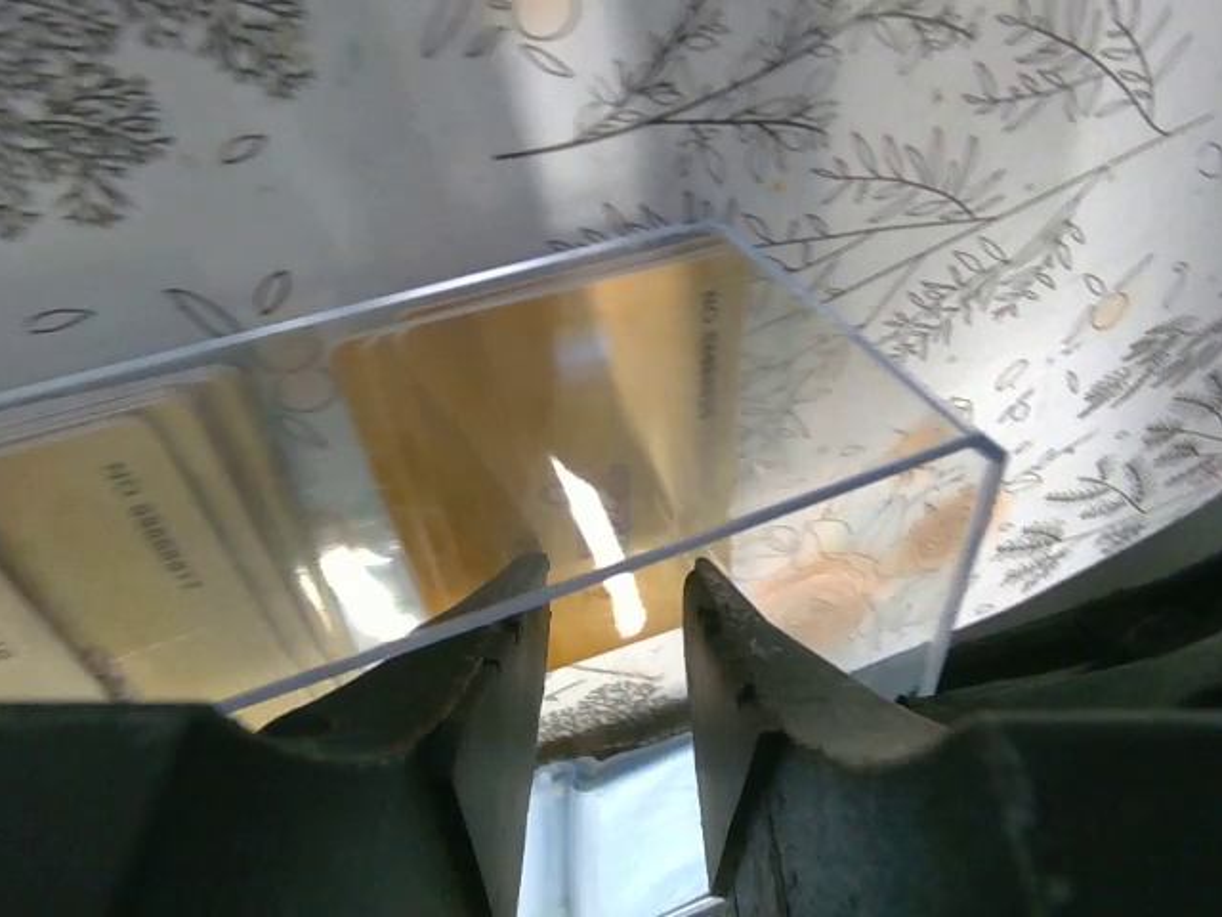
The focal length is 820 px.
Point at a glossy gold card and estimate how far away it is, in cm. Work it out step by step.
Position in the image: (543, 405)
Edge pixels: (372, 473), (736, 383)
Apparent size = sqrt((736 - 372)**2 + (473 - 383)**2) = 375 px
True size ~ 6.5 cm
Distance = focal length * true size / apparent size = 820 * 6.5 / 375 = 14.2 cm
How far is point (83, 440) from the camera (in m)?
0.108
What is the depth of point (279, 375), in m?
0.117
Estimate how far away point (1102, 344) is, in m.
0.187
